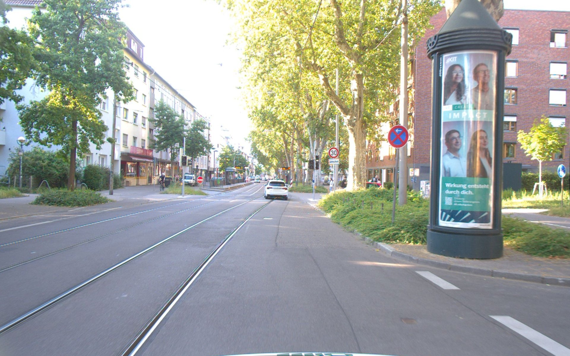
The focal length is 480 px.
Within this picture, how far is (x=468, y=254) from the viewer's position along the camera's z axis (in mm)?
9516

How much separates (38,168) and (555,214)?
32697 mm

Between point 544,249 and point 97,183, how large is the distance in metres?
37.5

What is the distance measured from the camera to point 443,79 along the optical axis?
388 inches

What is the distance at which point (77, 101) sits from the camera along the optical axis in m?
26.4

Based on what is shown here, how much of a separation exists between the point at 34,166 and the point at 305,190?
2640 centimetres

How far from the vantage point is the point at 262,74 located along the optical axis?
2647 cm

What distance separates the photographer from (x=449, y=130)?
986 centimetres

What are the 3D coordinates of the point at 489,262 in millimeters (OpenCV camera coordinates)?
(3833, 1605, 9199)

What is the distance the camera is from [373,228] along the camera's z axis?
13228mm

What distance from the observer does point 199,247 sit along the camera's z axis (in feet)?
34.8

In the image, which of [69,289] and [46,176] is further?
[46,176]

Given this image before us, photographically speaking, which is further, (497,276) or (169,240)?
(169,240)

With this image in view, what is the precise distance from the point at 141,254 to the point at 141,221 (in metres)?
7.02

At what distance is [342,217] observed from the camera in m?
18.7

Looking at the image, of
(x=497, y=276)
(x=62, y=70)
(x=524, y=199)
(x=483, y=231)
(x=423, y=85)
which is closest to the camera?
(x=497, y=276)

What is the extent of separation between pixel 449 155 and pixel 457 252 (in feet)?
6.16

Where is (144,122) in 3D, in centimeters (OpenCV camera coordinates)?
(-1914, -654, 6312)

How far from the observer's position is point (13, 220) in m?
17.2

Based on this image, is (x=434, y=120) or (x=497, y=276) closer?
(x=497, y=276)

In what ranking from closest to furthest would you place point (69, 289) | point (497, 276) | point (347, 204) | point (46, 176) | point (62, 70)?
point (69, 289)
point (497, 276)
point (347, 204)
point (62, 70)
point (46, 176)

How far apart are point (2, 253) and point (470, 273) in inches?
344

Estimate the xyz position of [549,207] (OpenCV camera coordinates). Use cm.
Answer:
(1238, 148, 2284)
